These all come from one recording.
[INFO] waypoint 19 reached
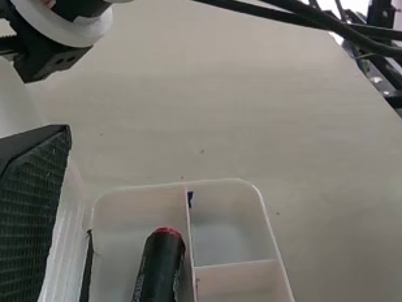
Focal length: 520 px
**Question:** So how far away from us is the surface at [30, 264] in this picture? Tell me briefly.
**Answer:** Approximately 8.2 cm.

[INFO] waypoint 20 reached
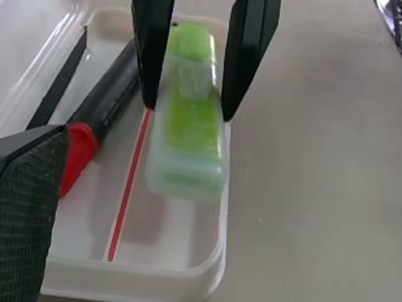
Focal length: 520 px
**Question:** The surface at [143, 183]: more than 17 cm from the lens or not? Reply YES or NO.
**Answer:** YES

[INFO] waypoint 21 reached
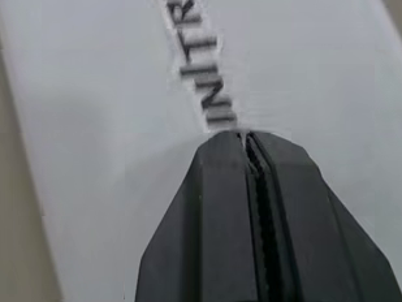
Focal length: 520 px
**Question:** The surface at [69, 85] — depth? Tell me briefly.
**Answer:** Looks like 11.5 cm.

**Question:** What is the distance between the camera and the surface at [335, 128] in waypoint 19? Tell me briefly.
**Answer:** Depth: 35.0 cm.

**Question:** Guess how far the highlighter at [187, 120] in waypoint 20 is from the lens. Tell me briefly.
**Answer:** It's roughly 19.7 cm from the lens.

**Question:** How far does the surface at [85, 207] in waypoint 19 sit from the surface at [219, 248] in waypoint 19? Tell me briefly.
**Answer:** Somewhere around 7.1 cm.

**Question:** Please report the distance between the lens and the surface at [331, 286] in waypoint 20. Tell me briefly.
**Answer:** Roughly 18.1 cm.

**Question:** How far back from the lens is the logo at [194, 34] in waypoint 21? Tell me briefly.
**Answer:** The depth is 10.7 cm.

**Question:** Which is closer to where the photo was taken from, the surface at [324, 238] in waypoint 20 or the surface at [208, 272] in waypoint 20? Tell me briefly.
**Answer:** The surface at [208, 272] in waypoint 20 is closest.

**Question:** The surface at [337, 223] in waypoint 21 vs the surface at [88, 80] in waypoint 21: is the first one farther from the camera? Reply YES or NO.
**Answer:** NO

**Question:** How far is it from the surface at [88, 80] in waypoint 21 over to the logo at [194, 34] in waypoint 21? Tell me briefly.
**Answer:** roughly 2.6 cm

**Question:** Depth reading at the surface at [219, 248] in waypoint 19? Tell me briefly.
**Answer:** I'd estimate 25.4 cm.

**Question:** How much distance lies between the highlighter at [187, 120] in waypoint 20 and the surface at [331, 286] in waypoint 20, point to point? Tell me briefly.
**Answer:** About 7.9 cm, straight-line.

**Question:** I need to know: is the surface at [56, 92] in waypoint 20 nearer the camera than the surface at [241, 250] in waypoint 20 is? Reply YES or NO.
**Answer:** NO

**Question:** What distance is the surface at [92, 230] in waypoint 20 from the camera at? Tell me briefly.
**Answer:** 18.8 cm.

